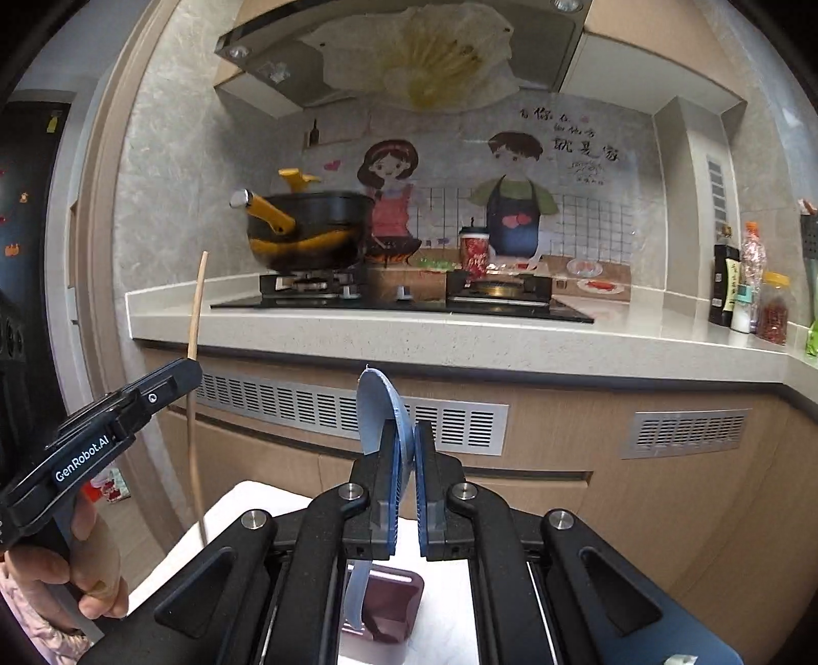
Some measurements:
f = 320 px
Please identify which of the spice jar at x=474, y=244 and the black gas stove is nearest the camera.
The black gas stove.
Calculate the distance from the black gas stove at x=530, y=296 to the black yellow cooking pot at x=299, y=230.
46.8 centimeters.
